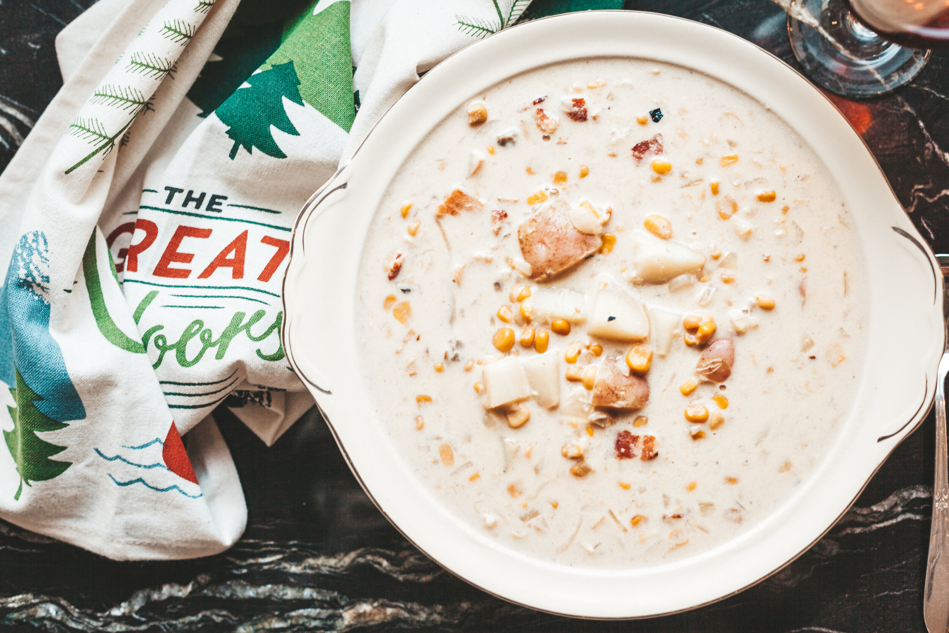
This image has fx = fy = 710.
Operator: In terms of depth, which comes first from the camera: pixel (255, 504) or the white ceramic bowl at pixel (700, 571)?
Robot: the white ceramic bowl at pixel (700, 571)
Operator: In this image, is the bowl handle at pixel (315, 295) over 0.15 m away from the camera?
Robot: yes
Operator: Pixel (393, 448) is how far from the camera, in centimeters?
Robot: 29.0 cm
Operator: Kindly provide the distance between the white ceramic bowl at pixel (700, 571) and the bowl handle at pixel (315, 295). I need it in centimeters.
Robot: 19.0 cm
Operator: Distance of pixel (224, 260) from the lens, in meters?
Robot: 0.311 m
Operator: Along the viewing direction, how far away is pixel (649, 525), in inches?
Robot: 11.1 in
